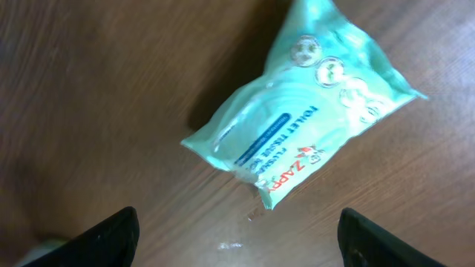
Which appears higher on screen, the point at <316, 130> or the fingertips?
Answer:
The point at <316, 130>
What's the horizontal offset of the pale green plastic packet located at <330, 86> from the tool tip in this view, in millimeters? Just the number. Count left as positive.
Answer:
-41
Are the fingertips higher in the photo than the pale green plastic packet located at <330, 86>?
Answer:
No
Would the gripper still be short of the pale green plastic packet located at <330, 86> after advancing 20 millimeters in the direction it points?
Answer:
Yes
